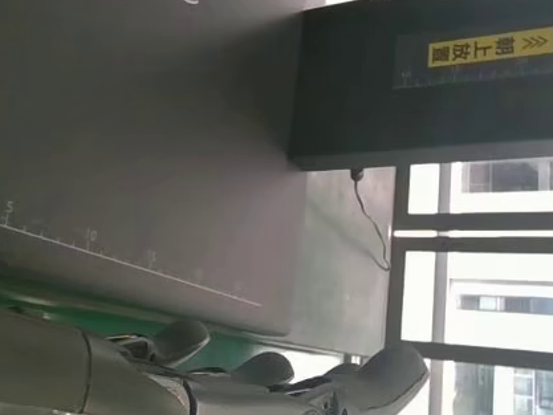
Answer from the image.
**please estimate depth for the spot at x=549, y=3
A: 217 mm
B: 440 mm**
B

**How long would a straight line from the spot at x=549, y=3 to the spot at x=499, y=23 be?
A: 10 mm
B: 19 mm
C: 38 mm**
C

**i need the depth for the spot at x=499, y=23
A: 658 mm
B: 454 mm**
B

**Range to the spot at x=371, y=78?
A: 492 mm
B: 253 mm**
A

